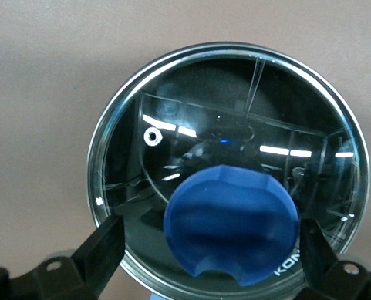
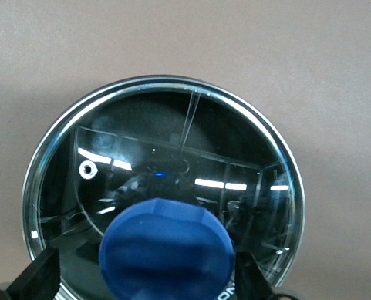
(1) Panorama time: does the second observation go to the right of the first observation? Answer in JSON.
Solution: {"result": "yes"}
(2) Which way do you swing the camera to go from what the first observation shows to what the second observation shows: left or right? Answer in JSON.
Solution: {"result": "right"}
